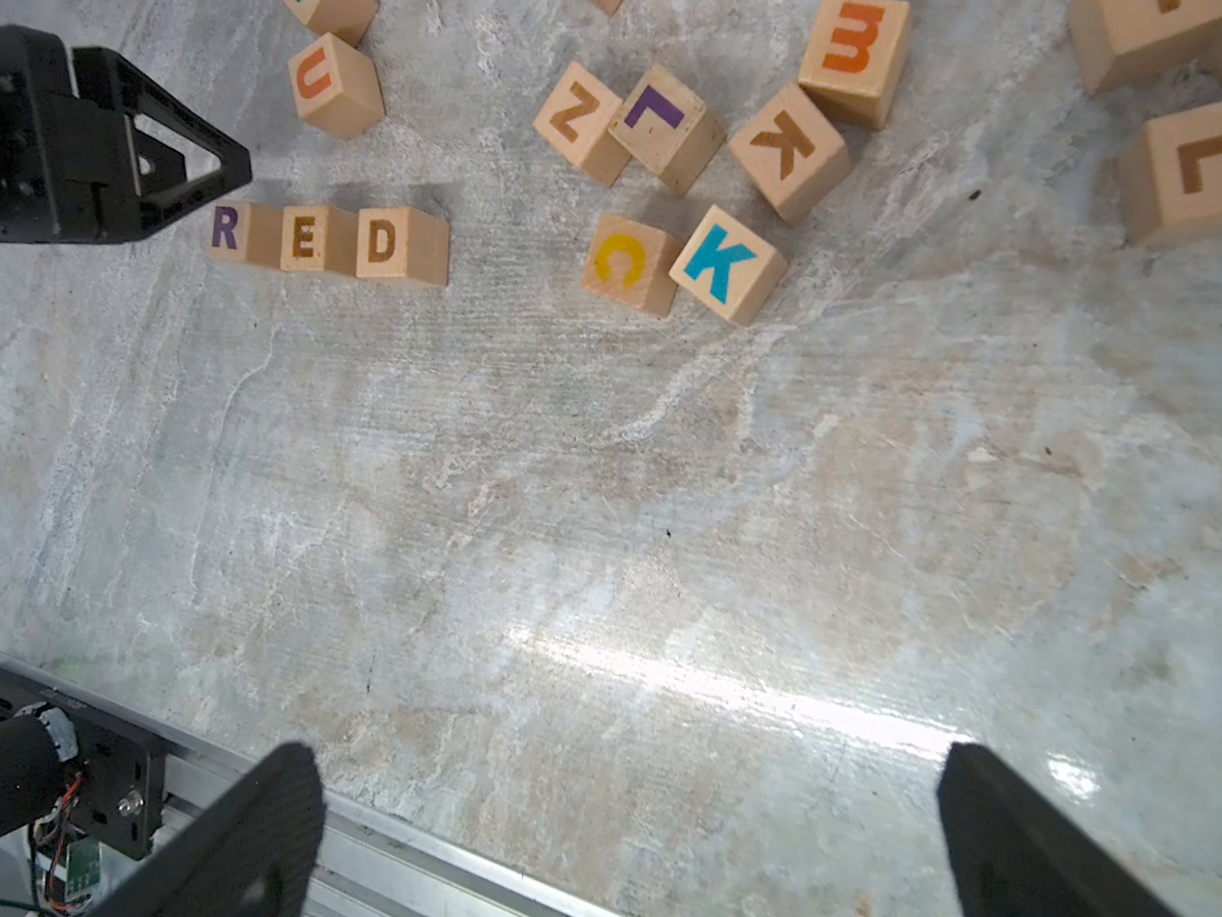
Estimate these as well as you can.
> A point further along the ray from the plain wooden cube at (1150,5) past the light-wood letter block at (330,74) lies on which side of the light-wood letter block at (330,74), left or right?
Left
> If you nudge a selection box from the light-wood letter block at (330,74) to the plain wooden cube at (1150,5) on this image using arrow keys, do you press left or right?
Right
